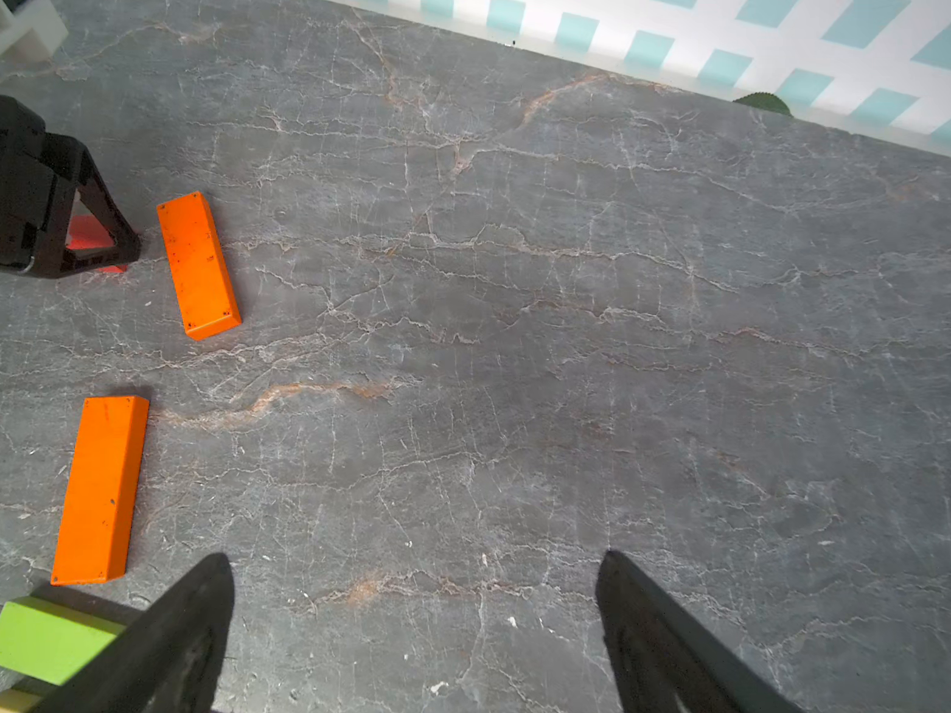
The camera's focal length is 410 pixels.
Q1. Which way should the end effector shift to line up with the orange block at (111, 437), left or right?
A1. left

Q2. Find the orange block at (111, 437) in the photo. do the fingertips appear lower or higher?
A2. lower

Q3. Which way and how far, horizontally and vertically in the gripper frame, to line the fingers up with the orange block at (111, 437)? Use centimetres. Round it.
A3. 17 centimeters left, 5 centimeters down

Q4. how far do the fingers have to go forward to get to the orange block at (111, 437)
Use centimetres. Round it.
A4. approximately 12 centimeters

